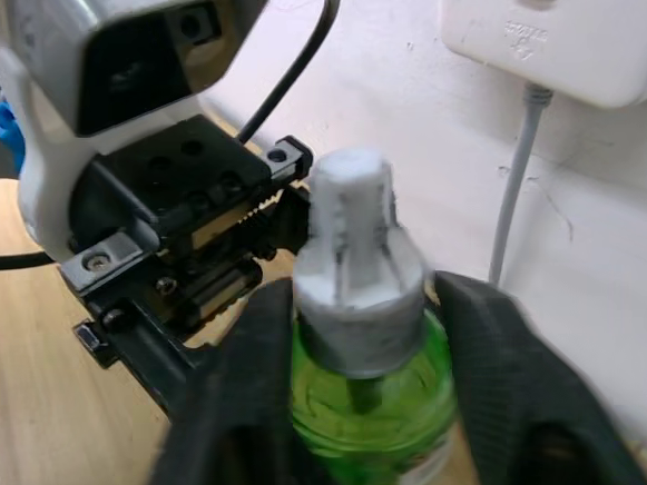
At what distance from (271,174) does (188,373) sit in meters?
0.056

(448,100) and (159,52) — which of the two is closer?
(159,52)

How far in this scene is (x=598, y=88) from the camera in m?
0.147

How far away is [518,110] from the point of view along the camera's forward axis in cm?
20.4

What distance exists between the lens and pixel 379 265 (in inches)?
3.02

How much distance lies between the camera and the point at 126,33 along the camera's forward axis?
7.9 centimetres

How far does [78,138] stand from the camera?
11.0 centimetres

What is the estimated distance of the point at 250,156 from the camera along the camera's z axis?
123 mm

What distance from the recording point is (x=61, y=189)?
0.385 ft

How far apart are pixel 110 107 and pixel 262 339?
64 millimetres

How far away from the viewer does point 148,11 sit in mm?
72

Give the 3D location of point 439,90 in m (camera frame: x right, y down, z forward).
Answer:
(0.064, -0.084, 0.238)

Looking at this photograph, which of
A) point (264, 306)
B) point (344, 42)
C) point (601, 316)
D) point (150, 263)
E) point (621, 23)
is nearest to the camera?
point (264, 306)

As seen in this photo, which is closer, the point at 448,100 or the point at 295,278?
the point at 295,278

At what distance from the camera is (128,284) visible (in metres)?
0.105

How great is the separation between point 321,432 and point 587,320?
0.199m

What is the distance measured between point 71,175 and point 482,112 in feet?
0.620

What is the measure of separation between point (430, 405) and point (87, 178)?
103 mm

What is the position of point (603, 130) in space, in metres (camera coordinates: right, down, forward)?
(0.116, -0.046, 0.176)

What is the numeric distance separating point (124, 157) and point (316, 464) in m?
0.088

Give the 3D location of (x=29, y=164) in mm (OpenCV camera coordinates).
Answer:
(-77, -21, 113)

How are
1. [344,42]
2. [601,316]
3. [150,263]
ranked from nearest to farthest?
[150,263]
[601,316]
[344,42]

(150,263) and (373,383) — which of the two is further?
(150,263)
